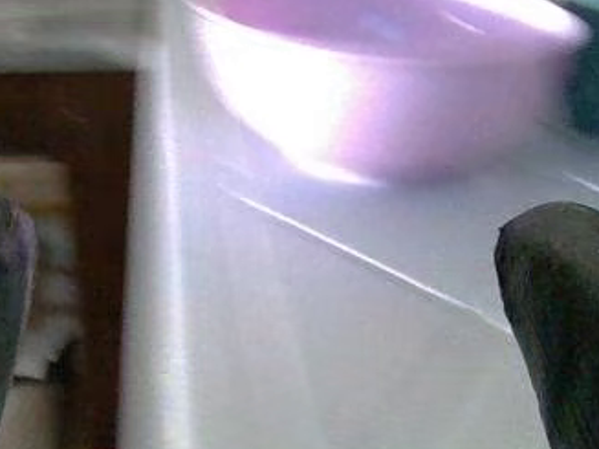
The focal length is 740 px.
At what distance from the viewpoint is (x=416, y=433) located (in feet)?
0.583

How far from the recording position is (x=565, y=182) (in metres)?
0.294

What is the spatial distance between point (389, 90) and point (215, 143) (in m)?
0.098

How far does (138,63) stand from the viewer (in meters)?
0.450

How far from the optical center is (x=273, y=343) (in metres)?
0.202

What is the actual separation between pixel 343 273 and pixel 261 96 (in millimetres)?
76

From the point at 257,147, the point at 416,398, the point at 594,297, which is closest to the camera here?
the point at 594,297

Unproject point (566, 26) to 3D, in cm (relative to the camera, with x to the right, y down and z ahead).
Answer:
(10.1, -7.6, 29.2)

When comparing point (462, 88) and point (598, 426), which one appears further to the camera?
point (462, 88)

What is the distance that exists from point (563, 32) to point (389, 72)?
0.311 ft

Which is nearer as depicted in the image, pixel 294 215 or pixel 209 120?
pixel 294 215

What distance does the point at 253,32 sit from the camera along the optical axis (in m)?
0.248

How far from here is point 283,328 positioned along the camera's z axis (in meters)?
0.208

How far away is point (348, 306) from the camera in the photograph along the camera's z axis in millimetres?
218

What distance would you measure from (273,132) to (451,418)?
0.136 m

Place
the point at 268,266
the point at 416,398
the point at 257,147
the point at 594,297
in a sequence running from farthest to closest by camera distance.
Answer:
the point at 257,147 → the point at 268,266 → the point at 416,398 → the point at 594,297

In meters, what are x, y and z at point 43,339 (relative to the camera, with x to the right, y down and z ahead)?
(-0.301, 0.136, 0.850)

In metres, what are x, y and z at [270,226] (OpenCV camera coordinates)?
(-0.011, 0.000, 0.257)

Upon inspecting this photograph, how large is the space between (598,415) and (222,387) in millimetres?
118

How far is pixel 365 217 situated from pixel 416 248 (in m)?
0.024

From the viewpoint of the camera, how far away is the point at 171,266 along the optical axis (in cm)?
23.5

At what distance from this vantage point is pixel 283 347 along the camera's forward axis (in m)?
0.201
